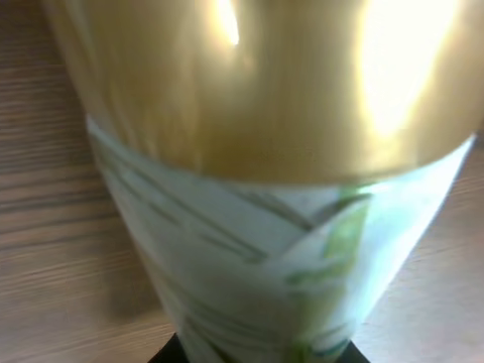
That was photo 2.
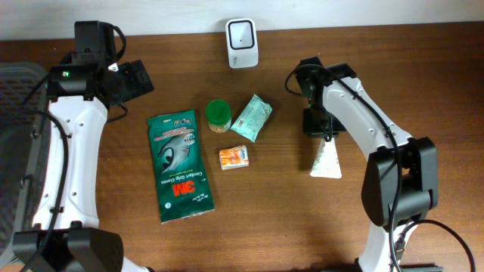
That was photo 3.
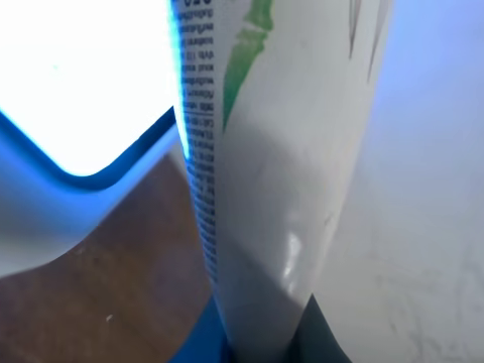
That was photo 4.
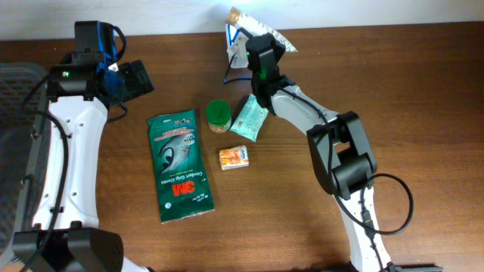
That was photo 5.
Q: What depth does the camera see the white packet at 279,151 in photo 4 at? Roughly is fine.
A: Roughly 5 cm.
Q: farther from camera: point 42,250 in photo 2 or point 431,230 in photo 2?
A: The more distant is point 431,230 in photo 2.
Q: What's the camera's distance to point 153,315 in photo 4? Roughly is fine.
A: The camera is 21 cm from point 153,315 in photo 4.
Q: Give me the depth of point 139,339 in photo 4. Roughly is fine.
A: It's roughly 20 cm from the lens.
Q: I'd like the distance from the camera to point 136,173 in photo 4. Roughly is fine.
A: 13 cm from the camera.
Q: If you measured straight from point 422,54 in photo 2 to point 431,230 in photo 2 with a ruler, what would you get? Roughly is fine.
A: That's roughly 12 cm.
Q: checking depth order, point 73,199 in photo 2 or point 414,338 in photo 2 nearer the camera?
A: Should be point 73,199 in photo 2.
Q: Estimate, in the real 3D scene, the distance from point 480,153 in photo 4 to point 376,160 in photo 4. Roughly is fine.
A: Somewhere around 6 cm.
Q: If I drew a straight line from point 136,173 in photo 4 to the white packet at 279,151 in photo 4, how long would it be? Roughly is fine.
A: Somewhere around 9 cm.
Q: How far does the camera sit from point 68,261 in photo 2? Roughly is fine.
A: Estimated at 16 cm.
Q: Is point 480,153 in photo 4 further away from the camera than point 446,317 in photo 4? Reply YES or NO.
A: NO
